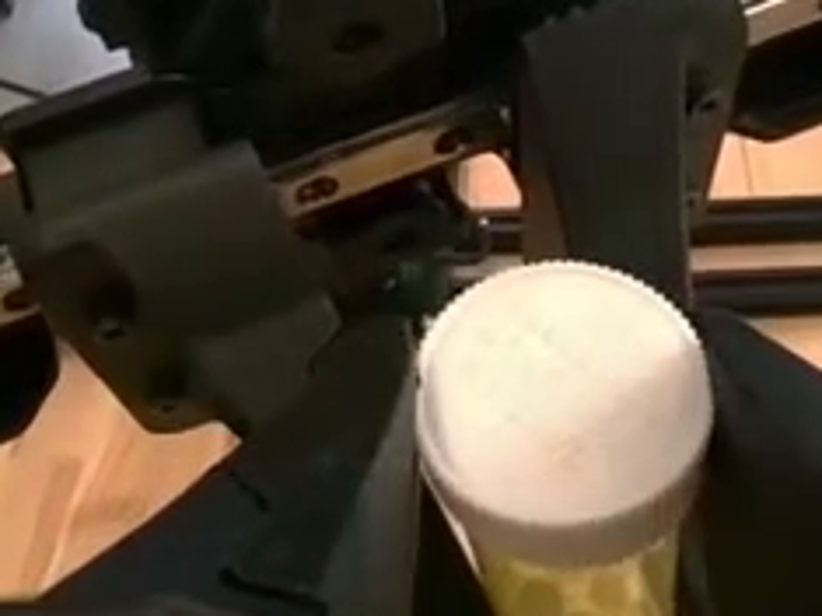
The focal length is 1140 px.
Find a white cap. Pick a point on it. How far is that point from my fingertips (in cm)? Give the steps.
Where the fingertips would meet: at (559, 361), depth ~ 10.9 cm
White cap: at (561, 358), depth ~ 9.7 cm
Forward = object depth - fingertip depth = 9.7 - 10.9 = -1.2 cm
Right of the fingertips ~ -0.1 cm
Down from the fingertips ~ -0.2 cm
Total distance = sqrt(forward**2 + right**2 + down**2) = sqrt((-1.2)**2 + (-0.1)**2 + (-0.2)**2) = 1.2 cm
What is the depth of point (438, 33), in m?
0.140
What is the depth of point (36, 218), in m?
0.128
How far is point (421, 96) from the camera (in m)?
0.146
